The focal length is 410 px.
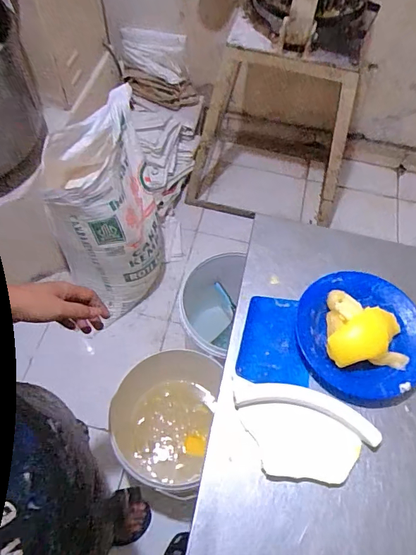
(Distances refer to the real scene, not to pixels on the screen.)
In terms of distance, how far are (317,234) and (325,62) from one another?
2.236ft

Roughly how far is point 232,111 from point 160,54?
1.276 feet

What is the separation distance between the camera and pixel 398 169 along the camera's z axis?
1.899 m

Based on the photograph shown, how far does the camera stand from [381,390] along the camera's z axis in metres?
0.478

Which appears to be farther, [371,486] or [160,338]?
[160,338]

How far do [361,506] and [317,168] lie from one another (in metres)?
1.650

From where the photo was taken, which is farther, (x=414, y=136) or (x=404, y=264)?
(x=414, y=136)

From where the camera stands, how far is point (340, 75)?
1091 mm

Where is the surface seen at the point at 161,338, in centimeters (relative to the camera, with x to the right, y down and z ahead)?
(-17.0, 22.4, 151.2)

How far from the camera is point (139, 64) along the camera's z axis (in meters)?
1.692

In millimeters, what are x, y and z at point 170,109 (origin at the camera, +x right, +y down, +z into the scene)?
(-152, -692, 1694)

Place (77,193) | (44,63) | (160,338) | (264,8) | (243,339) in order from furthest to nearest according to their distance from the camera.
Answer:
(160,338)
(44,63)
(264,8)
(77,193)
(243,339)

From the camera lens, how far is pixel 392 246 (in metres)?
0.608

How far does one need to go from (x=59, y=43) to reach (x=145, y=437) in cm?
118.8

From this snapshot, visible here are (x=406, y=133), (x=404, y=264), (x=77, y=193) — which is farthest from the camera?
(x=406, y=133)

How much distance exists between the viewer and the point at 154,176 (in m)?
1.602

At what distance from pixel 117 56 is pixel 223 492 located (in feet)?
5.622

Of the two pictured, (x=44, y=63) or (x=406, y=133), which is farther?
(x=406, y=133)

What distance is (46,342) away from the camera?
1502 mm

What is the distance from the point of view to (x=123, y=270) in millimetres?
1277

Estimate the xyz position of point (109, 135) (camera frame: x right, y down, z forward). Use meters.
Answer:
(-0.271, -0.389, 1.134)

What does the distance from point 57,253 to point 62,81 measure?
56.2 cm

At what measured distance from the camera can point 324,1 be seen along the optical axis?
102.4cm
